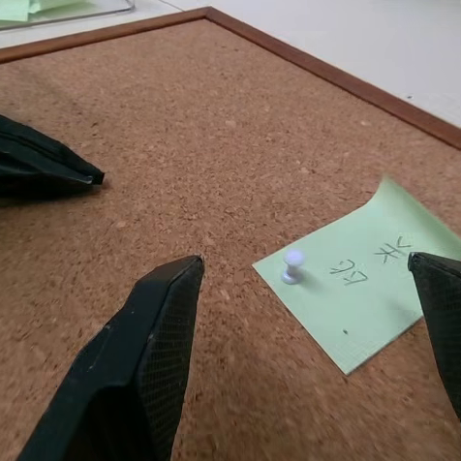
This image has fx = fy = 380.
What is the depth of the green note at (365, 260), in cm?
14.6
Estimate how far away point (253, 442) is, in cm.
9.9
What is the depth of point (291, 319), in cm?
12.5
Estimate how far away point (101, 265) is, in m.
0.136
